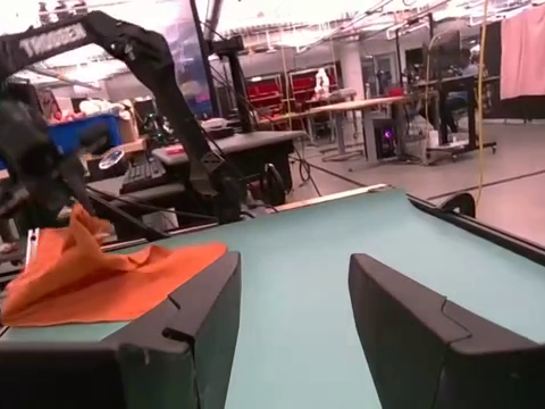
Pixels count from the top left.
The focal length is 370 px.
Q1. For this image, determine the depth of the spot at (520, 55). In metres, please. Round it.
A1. 4.47 m

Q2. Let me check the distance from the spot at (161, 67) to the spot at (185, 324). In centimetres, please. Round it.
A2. 64 cm

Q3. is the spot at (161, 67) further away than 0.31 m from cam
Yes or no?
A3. yes

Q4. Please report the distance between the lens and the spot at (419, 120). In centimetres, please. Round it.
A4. 416 cm

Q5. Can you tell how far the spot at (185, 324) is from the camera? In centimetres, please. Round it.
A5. 6 cm

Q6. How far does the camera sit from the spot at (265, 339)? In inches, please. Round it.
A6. 16 in

